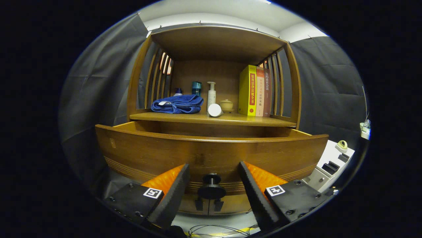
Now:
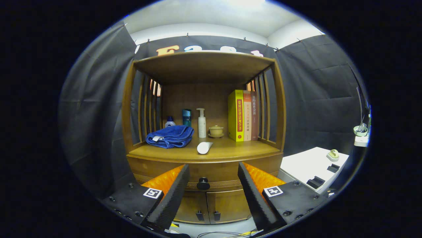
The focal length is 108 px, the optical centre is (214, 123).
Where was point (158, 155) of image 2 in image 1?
[162, 117]
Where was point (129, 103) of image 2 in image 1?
[140, 67]
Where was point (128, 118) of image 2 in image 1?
[137, 80]
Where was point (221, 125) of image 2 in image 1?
[231, 100]
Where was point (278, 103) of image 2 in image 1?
[291, 76]
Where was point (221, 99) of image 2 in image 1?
[232, 76]
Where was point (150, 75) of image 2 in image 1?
[164, 48]
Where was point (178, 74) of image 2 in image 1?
[192, 47]
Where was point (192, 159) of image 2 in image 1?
[201, 120]
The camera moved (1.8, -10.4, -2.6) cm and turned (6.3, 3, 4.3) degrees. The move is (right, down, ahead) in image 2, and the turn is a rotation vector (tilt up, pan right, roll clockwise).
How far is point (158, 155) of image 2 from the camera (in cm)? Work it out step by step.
Match in image 1: (162, 117)
Lens distortion: too large to triangulate
Depth by eye ≈ 32.9 cm
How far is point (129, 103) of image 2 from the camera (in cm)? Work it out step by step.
Match in image 1: (140, 67)
Lens distortion: too large to triangulate
Depth by eye ≈ 31.6 cm
